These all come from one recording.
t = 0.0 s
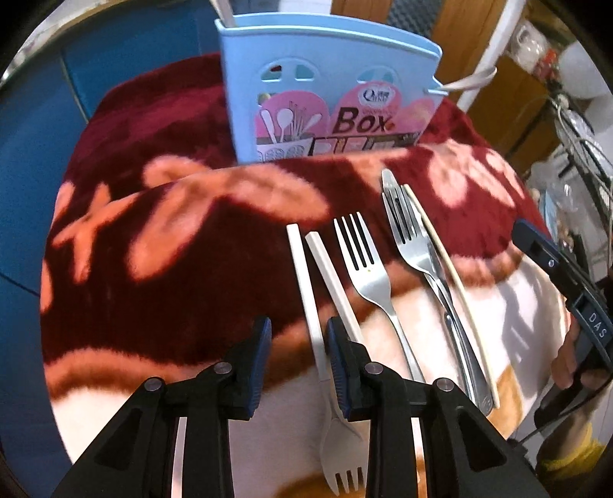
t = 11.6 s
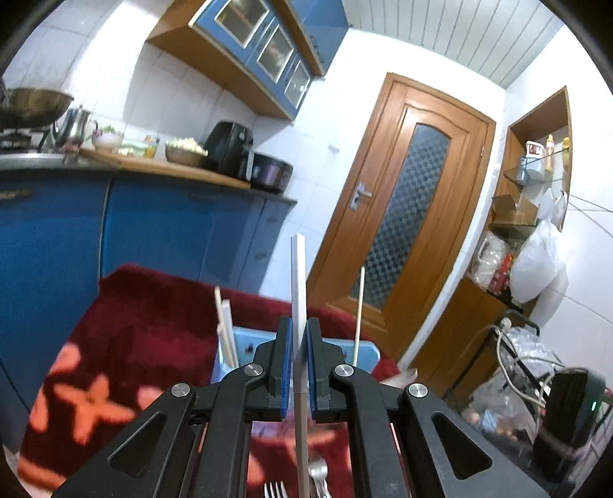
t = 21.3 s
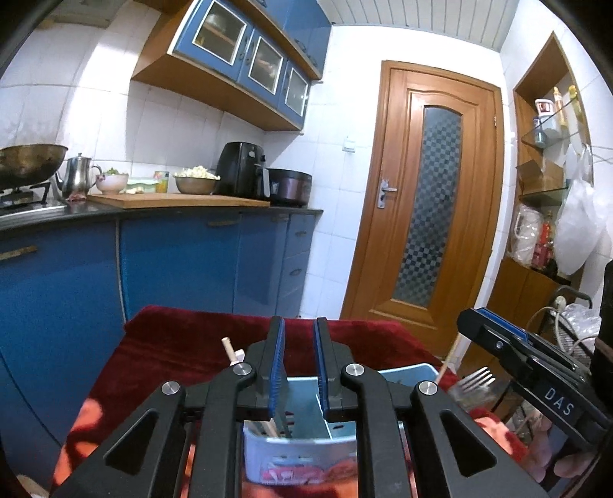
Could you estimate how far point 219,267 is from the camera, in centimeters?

78.1 cm

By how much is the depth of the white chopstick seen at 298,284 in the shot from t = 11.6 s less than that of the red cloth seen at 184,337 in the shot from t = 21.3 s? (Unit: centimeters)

22.4 cm

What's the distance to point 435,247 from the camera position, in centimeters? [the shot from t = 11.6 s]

134.3 cm

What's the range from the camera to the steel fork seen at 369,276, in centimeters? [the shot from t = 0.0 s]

13.8 cm

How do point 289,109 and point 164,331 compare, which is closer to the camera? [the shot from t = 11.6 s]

point 164,331

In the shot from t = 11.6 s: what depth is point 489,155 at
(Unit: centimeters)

110.2 cm

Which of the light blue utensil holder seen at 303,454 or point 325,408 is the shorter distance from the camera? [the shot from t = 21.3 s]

point 325,408

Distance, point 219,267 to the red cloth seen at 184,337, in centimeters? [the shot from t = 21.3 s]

45.2 cm

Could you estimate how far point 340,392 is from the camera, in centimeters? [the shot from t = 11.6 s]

7.3 cm

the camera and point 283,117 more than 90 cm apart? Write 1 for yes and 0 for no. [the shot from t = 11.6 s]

1

